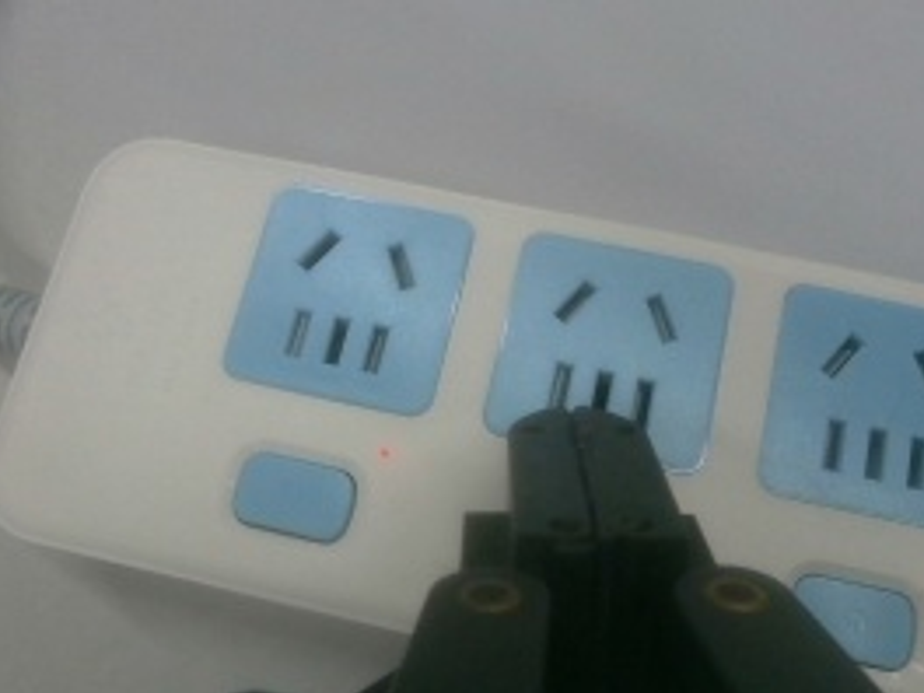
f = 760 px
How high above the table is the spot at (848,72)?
~0.0in
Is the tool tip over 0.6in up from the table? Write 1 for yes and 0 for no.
1
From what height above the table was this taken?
~5.6in
